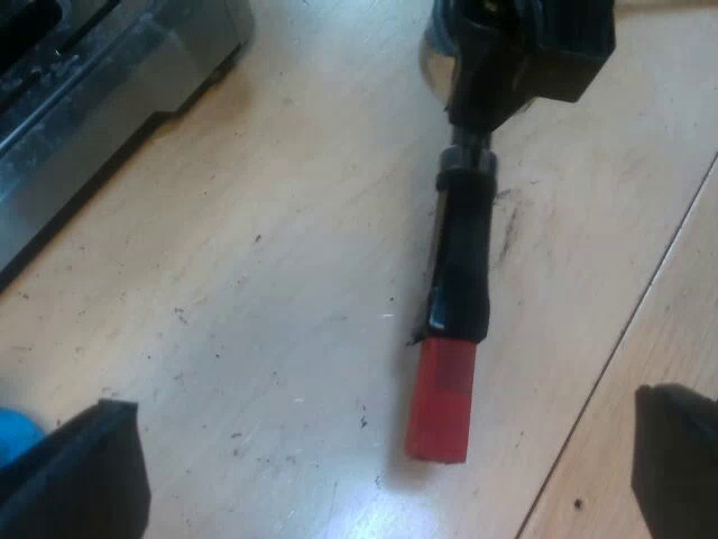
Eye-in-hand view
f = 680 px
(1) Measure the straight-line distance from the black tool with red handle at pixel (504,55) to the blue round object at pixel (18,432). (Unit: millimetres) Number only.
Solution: 238
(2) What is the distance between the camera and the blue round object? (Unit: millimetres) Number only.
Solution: 279
